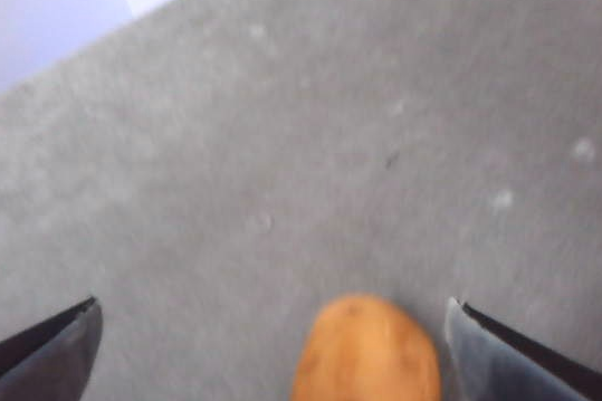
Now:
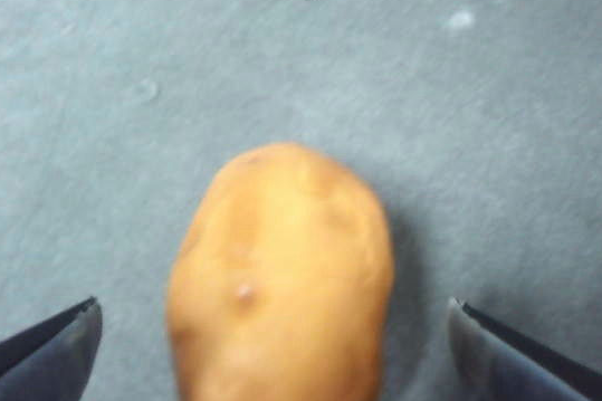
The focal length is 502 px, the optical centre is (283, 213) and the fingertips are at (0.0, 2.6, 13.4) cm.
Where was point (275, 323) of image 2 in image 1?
out of view
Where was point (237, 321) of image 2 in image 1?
out of view
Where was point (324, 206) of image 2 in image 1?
[400, 355]
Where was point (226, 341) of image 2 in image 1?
out of view
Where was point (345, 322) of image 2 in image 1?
out of view
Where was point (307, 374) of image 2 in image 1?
out of view
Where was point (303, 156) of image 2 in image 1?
[385, 314]
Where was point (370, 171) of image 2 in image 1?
[425, 312]
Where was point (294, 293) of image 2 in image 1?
out of view
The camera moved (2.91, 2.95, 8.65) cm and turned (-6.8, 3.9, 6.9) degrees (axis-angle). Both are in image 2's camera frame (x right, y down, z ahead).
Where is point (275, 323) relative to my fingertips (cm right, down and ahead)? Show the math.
In image 1: out of view, so can't triangulate
Estimated depth: about 12.0 cm
Right of the camera = (x - centre x) * depth / focal length = (275 - 283) * 12.0 / 502 = -0.2 cm
Down from the camera = (y - centre y) * depth / focal length = (323 - 213) * 12.0 / 502 = 2.6 cm
From the fingertips = (right, down, depth) - fingertips = (-0.2, 2.6, 12.0) - (0.0, 2.6, 13.4) = (-0.2, 0.0, -1.4) cm
Between the fingers? yes
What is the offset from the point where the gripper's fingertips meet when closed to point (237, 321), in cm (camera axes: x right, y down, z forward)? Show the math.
In image 1: out of view, so can't triangulate
Estimated depth: about 12.2 cm
Right of the camera = (x - centre x) * depth / focal length = (237 - 283) * 12.2 / 502 = -1.1 cm
Down from the camera = (y - centre y) * depth / focal length = (321 - 213) * 12.2 / 502 = 2.6 cm
From the fingertips = (right, down, depth) - fingertips = (-1.1, 2.6, 12.2) - (0.0, 2.6, 13.4) = (-1.1, 0.0, -1.2) cm
Between the fingers? yes
